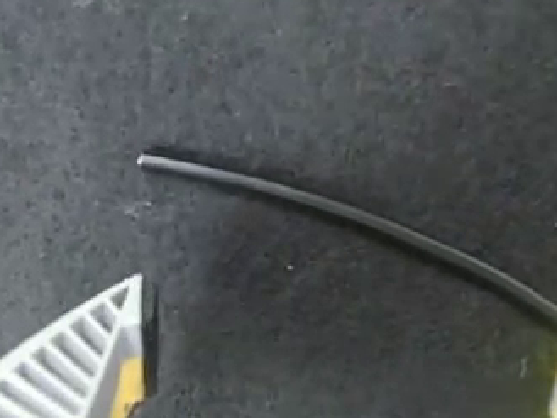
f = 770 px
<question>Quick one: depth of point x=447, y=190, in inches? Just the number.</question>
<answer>5.5</answer>
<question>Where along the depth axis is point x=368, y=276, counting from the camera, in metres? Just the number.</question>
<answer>0.140</answer>
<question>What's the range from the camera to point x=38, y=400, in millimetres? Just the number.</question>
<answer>94</answer>
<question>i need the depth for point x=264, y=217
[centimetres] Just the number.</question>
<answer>13.6</answer>
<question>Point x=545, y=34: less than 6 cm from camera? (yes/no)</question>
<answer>no</answer>
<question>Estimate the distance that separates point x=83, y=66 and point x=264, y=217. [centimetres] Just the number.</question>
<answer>4.1</answer>
